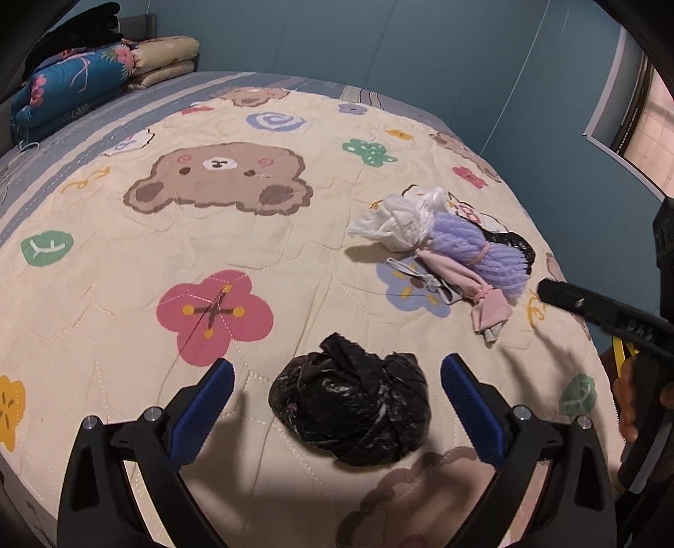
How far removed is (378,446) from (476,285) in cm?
18.6

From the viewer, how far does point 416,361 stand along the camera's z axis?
140mm

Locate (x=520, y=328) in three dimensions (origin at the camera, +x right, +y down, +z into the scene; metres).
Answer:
(0.193, 0.044, 0.220)

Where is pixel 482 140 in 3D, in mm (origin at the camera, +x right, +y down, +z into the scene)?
(972, -973, 1318)

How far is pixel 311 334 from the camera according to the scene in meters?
0.173

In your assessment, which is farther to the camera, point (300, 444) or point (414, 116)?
point (414, 116)

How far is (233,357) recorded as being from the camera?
14.5cm

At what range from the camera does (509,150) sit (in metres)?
1.070

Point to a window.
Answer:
[657,127]

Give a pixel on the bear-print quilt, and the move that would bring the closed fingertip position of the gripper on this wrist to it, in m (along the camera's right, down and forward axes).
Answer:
(169, 261), offset (-0.137, -0.055, 0.048)

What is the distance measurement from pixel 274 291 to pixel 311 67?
1.686 meters

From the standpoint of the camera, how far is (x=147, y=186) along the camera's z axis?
8.96 inches

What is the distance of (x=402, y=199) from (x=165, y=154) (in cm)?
33.4

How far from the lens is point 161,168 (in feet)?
0.838

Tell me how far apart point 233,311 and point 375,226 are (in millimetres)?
138

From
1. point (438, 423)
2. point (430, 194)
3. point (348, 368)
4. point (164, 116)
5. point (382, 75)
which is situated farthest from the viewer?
point (382, 75)

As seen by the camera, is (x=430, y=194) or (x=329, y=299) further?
(x=430, y=194)

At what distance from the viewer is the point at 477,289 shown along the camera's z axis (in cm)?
22.4

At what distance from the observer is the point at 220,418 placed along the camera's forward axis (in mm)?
119

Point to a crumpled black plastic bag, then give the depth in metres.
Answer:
(352,411), 0.103 metres
